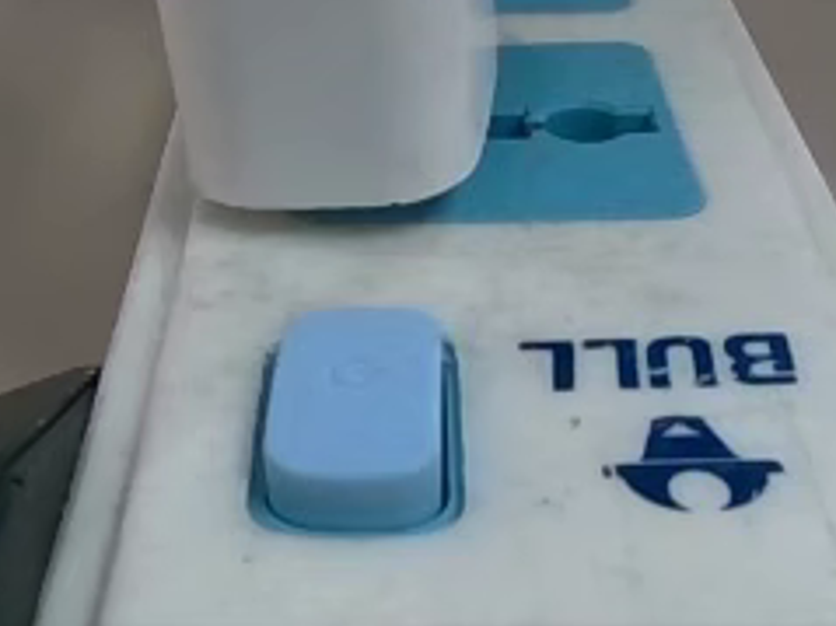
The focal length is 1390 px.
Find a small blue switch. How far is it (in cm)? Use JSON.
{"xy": [358, 407], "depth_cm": 8.6}
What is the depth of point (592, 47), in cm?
13.5
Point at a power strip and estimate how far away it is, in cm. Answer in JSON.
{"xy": [708, 610], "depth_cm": 7.7}
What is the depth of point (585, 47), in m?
0.135
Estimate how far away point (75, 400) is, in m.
0.097
